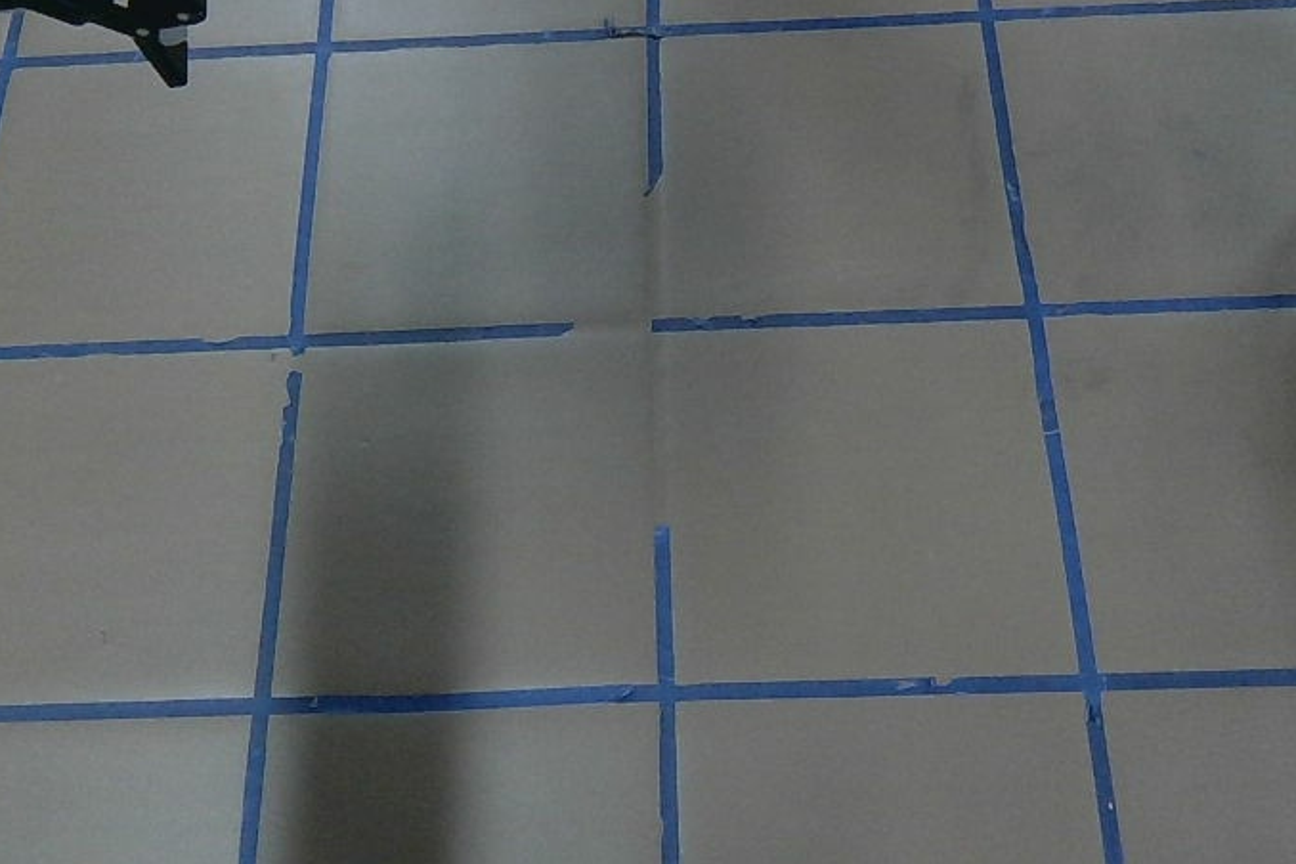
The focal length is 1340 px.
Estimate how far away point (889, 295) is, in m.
0.880
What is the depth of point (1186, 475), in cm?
82.6
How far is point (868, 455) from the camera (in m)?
0.837
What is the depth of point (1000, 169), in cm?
91.6
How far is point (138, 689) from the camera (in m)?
0.800
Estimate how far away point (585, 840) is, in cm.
75.3
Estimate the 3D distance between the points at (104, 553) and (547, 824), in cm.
32.6
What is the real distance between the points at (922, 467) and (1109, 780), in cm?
20.7
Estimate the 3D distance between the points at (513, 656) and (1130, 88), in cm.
57.9
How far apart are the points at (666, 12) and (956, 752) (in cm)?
55.3
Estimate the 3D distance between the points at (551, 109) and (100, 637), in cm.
46.1
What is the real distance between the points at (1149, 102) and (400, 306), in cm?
54.1
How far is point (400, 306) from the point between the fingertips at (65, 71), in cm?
37.4
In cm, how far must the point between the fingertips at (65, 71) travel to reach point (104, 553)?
39.3
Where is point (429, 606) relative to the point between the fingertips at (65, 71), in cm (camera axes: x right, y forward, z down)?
10.7, 27.2, 27.0
